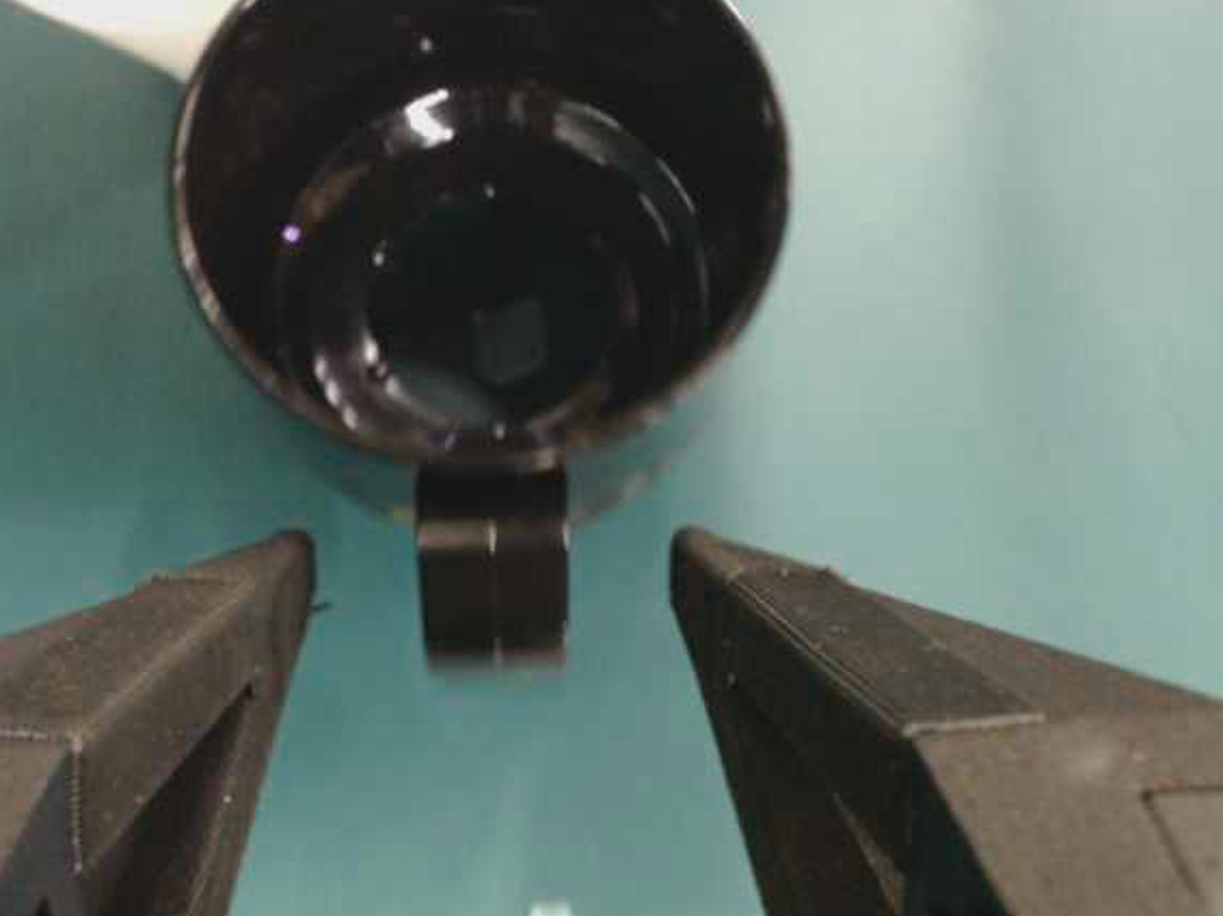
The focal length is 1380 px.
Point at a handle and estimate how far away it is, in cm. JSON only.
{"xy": [491, 584], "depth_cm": 14.6}
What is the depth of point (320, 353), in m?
0.20
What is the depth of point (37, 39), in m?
0.23
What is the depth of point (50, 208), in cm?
22.4
